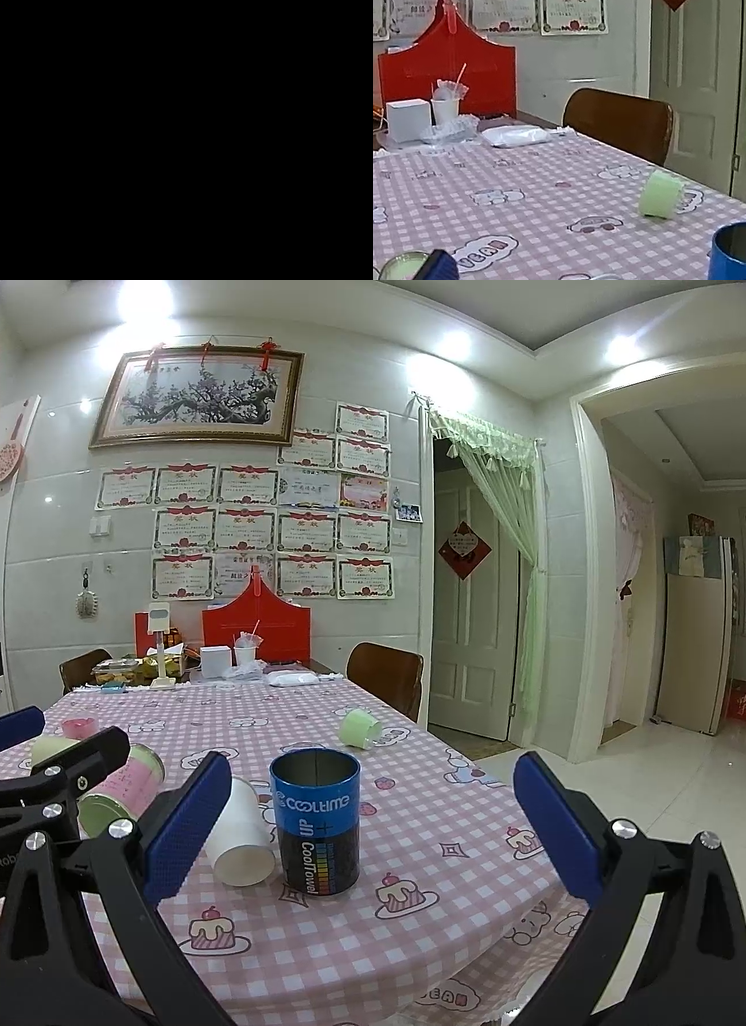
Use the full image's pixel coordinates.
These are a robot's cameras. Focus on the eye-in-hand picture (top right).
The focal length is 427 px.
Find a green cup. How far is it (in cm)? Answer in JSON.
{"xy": [660, 194], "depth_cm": 52.8}
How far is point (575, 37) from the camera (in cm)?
158.2
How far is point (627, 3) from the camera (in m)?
1.674
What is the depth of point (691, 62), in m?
2.469
